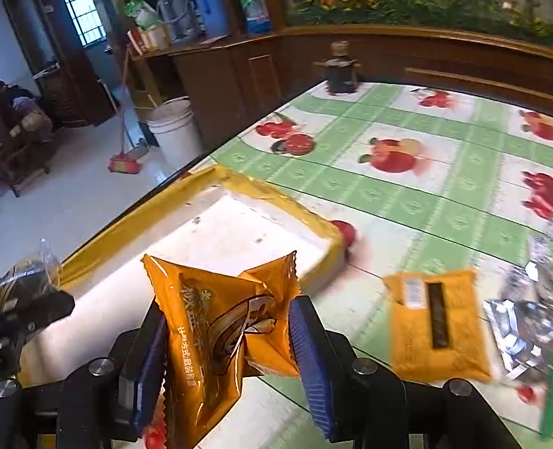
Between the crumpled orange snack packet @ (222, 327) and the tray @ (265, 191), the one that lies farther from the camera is the tray.
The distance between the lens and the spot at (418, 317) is 220 mm.
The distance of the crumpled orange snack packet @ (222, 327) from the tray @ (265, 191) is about 232 mm.
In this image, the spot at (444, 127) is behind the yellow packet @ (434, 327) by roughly 225 mm.
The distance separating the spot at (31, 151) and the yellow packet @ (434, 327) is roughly 3490 mm.
